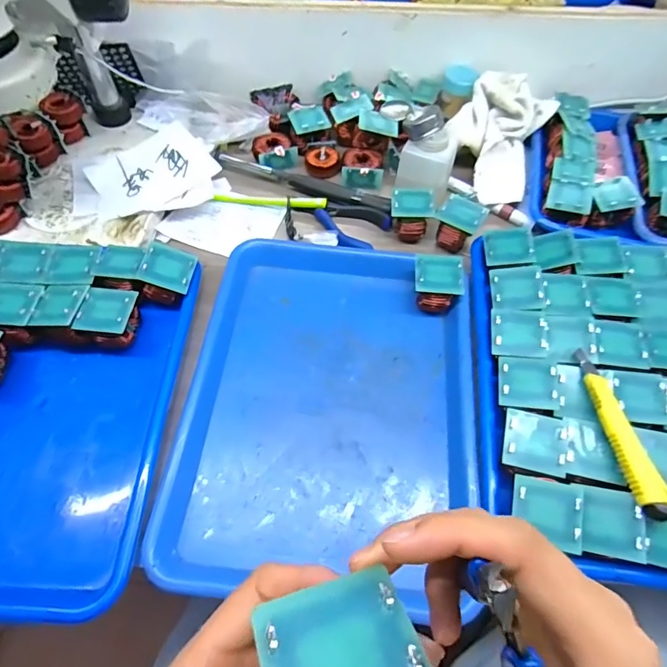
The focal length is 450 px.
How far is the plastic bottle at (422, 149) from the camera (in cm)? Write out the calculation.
Edges: (435, 105), (424, 189)
Real size ≈ 9.6 cm
Apparent size = √((435 - 424)² + (189 - 105)²) = 85 px
Distance = focal length × real size / apparent size = 450 × 9.6 / 85 = 50.8 cm
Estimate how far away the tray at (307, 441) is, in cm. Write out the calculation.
Edges: (241, 243), (238, 584)
Real size ≈ 30.9 cm
Apparent size = √((241 - 238)² + (584 - 243)²) = 341 px
Distance = focal length × real size / apparent size = 450 × 30.9 / 341 = 40.8 cm
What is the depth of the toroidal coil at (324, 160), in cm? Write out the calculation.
Edges: (304, 162), (340, 162)
Real size ≈ 4.6 cm
Apparent size = 340 - 304 = 36 px
Distance = focal length × real size / apparent size = 450 × 4.6 / 36 = 57.5 cm
